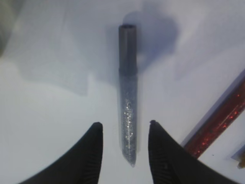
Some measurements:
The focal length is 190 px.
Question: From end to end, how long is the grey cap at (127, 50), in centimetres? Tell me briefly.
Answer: The physical length of the grey cap at (127, 50) comes to roughly 3.5 centimetres.

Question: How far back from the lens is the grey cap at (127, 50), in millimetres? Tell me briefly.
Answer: Relative to the camera, the grey cap at (127, 50) sits at a depth of 131 millimetres.

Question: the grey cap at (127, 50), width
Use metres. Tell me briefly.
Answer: The width of the grey cap at (127, 50) is 0.012 metres.

